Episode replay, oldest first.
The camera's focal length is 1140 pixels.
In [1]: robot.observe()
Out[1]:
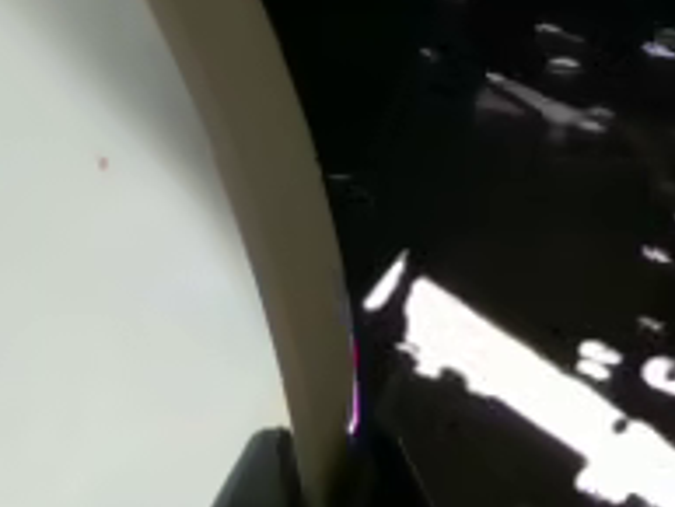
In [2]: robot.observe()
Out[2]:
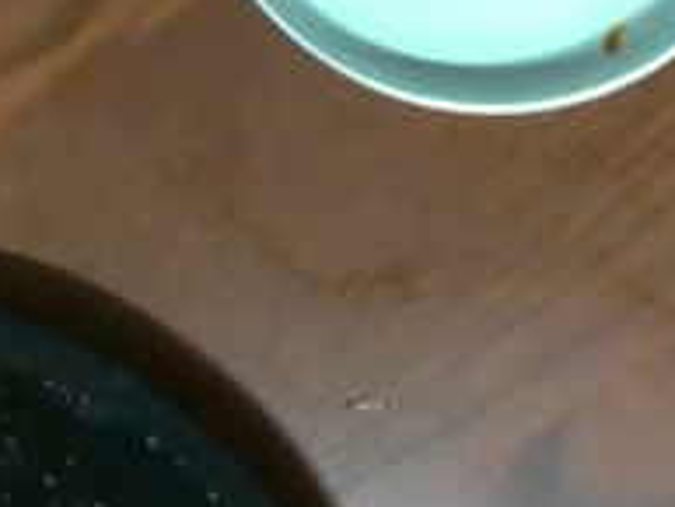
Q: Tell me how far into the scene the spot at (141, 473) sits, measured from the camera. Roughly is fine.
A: 38 centimetres
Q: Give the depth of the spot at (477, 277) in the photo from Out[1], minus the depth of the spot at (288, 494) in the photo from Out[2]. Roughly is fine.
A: -22 centimetres
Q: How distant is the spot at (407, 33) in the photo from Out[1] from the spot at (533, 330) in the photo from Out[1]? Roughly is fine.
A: 5 centimetres
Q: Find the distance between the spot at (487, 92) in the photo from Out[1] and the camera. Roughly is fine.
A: 15 centimetres
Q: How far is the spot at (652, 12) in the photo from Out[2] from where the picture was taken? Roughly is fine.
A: 36 centimetres
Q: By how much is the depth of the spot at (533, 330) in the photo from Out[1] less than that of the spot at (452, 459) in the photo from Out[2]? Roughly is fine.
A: 21 centimetres
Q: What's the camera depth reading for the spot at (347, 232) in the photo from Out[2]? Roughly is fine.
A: 37 centimetres
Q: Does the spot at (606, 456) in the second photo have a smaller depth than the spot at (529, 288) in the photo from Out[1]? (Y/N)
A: N
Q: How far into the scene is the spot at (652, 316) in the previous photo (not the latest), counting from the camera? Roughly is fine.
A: 16 centimetres
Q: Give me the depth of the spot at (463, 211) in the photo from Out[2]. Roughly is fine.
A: 37 centimetres
